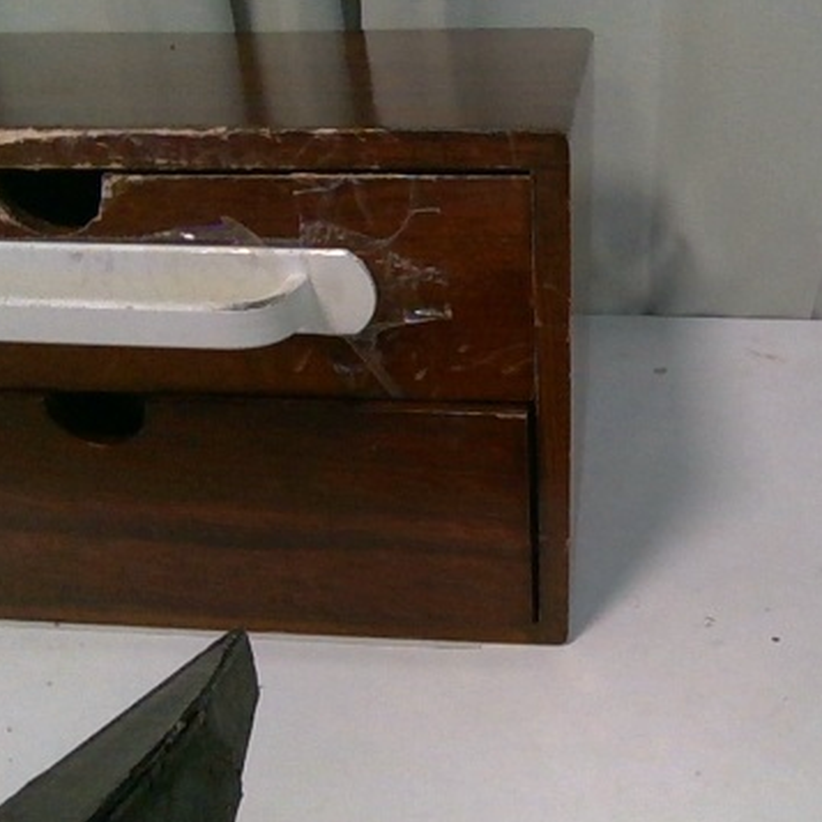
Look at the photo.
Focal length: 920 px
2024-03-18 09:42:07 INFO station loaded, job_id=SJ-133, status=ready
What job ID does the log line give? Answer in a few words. SJ-133
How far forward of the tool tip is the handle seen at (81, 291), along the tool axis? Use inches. 8.5 inches
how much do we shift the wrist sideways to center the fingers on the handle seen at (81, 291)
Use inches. left 6.4 inches
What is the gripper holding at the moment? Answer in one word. Nothing
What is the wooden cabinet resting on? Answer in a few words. A white surface
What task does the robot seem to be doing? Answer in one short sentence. It seems to be about to open or close a drawer.
